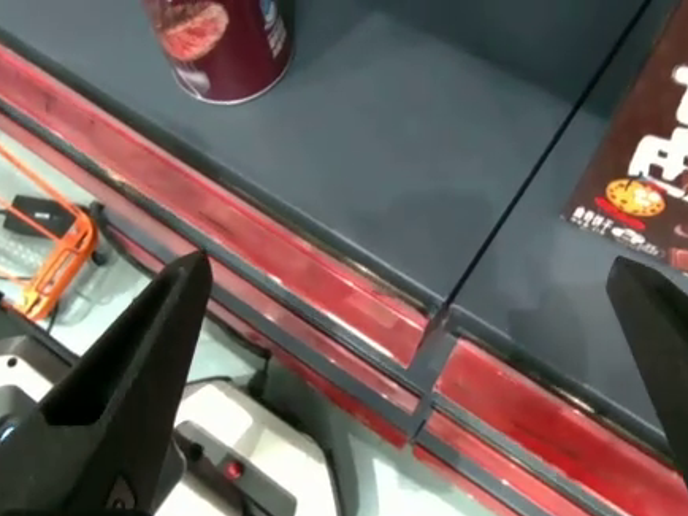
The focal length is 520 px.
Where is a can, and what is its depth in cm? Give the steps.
Pixel: (225, 38)
Opposite edges: (164, 52), (290, 52)
Size in the image = 290 − 164 = 126 px
Actual size ≈ 6.1 cm
Depth = focal length × actual size / size in the image = 520 × 6.1 / 126 = 25.2 cm
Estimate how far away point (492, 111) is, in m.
0.256
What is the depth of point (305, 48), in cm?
27.7
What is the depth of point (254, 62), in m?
0.250
